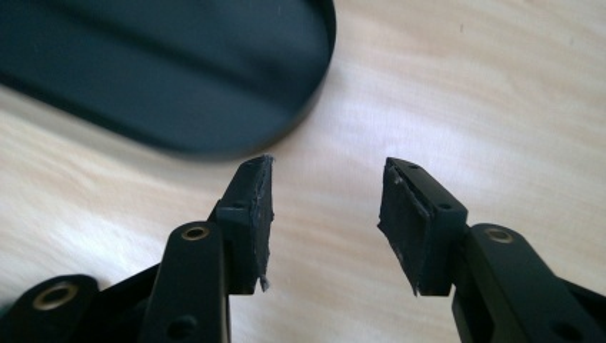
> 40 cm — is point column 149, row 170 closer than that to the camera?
Yes
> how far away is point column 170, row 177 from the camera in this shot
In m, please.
0.189
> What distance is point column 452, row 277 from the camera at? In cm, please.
7.6
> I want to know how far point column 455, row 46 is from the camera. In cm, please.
20.7
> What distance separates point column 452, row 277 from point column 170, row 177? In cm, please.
16.4
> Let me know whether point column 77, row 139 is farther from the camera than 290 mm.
No
